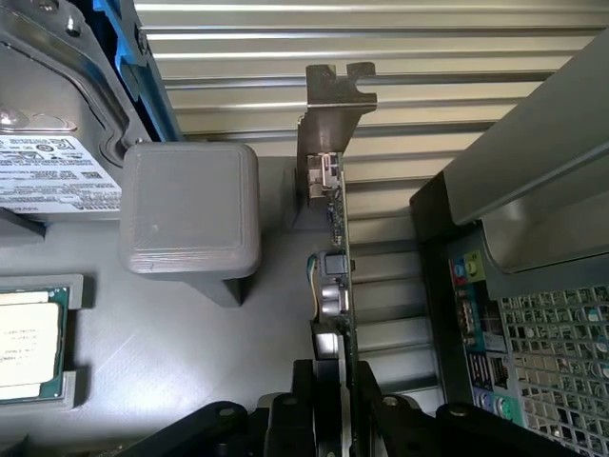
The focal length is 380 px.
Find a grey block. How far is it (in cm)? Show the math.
Location: (190, 208)
Edges: (119, 222), (259, 225)
Size in pixels = √((259 − 119)² + (225 − 222)²) = 140 px
Real size ≈ 2.8 cm
Depth = focal length × real size / size in pixels = 380 × 2.8 / 140 = 7.6 cm
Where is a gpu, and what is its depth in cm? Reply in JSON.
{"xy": [336, 285], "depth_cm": 14.4}
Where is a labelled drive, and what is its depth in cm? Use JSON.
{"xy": [48, 170], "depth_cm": 14.0}
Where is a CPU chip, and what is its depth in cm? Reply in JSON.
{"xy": [29, 343], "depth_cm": 17.7}
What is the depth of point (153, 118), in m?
0.126
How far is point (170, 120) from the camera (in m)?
0.145
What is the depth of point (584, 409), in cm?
13.0
